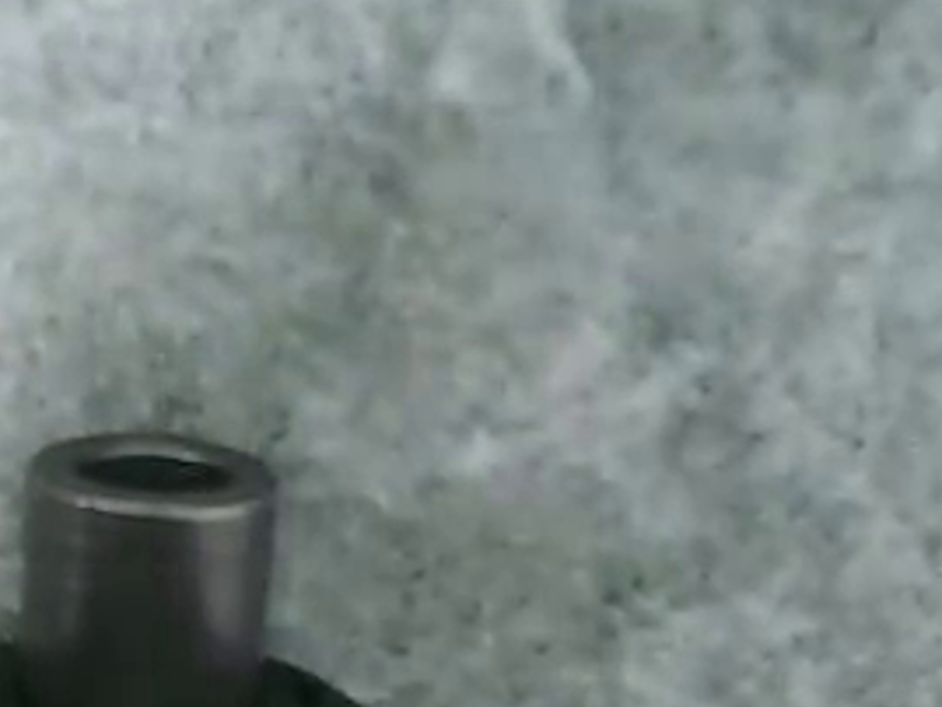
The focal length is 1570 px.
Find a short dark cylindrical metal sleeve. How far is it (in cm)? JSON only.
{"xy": [148, 547], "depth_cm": 11.1}
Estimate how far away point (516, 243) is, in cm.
12.2
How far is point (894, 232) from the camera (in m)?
0.12
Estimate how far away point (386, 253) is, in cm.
12.3
